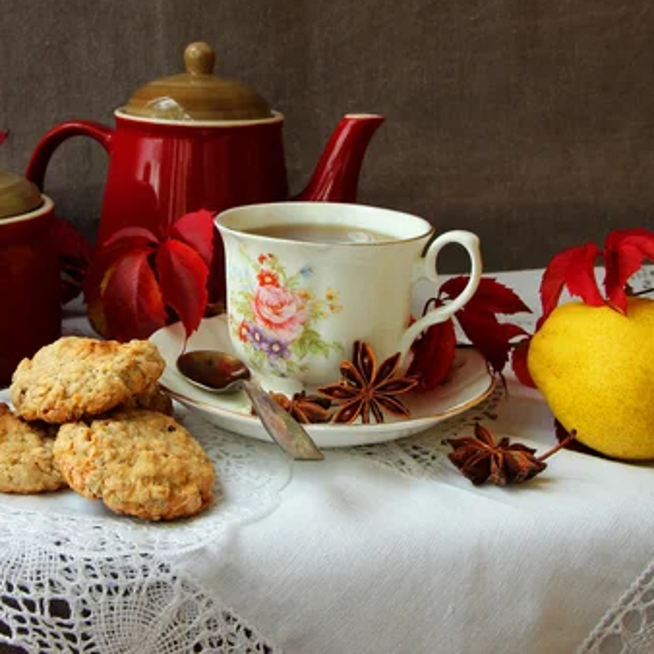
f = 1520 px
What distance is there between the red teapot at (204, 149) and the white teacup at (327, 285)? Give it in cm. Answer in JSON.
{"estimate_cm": 13.7}

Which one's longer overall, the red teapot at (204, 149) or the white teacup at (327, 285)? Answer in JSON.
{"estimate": "red teapot"}

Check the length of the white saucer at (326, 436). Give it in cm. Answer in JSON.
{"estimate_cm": 14.6}

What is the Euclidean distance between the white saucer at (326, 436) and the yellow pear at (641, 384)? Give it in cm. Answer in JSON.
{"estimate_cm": 13.6}

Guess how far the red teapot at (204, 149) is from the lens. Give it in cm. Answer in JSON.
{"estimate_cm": 77.8}

